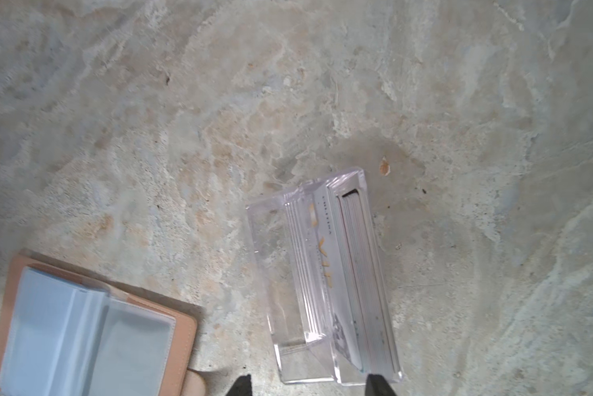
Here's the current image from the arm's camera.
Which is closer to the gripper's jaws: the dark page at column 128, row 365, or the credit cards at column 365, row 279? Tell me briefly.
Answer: closer: the credit cards
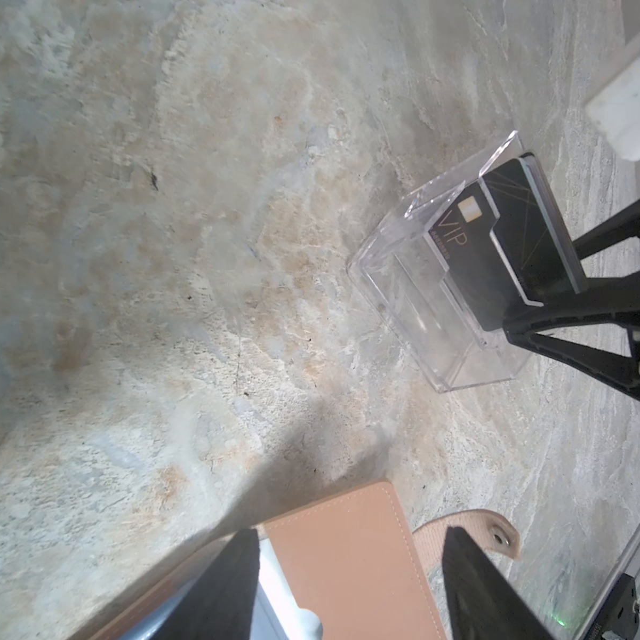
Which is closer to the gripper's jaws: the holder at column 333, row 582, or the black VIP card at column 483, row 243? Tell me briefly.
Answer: closer: the holder
